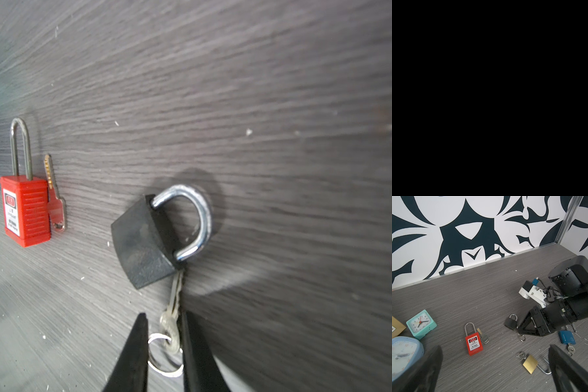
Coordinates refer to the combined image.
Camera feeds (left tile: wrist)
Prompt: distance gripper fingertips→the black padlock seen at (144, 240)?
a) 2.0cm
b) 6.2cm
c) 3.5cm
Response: c)

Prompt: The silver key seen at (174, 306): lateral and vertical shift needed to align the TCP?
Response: 0.5cm to the right / 0.2cm up

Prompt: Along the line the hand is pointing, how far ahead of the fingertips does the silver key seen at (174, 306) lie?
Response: 0.6cm

